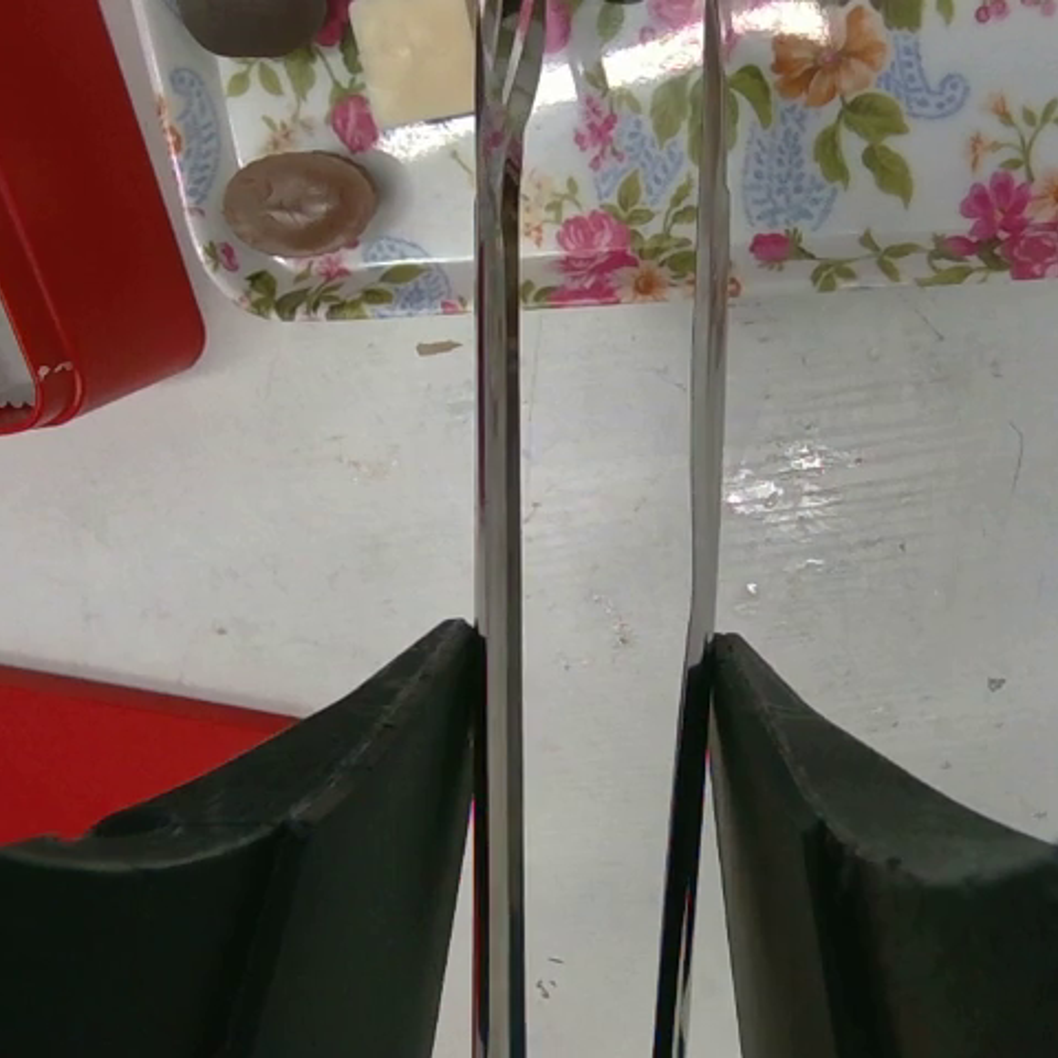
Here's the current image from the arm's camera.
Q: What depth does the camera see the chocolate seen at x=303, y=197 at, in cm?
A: Roughly 22.9cm
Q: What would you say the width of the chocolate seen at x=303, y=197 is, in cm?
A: Roughly 2.4cm
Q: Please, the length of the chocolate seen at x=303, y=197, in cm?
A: Roughly 3.7cm
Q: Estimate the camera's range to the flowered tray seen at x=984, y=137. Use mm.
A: Roughly 219mm
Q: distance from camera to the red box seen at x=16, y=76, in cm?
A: Roughly 20.7cm
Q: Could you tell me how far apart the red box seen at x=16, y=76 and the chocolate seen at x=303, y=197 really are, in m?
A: Roughly 0.063m
